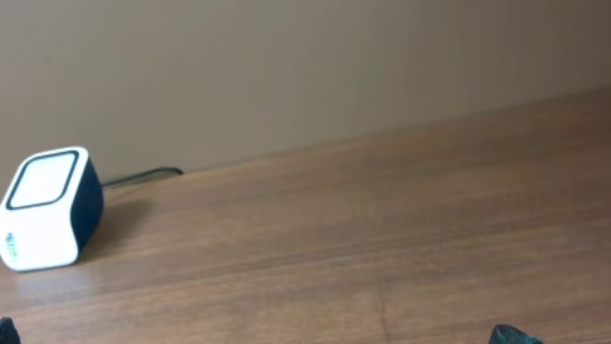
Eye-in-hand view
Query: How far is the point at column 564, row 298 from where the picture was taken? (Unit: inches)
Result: 13.5 inches
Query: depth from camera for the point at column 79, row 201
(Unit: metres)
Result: 0.488 metres
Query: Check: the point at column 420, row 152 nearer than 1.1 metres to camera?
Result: yes
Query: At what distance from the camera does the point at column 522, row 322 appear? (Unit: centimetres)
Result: 32.9 centimetres
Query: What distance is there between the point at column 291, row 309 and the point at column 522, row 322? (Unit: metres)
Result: 0.157 metres
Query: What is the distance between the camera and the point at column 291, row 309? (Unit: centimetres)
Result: 37.3 centimetres
